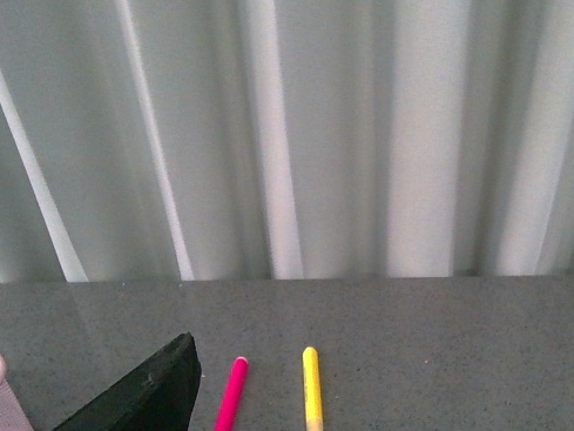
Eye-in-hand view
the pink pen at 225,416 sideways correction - 0.120 meters left.
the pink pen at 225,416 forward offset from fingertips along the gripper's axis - 0.219 meters.
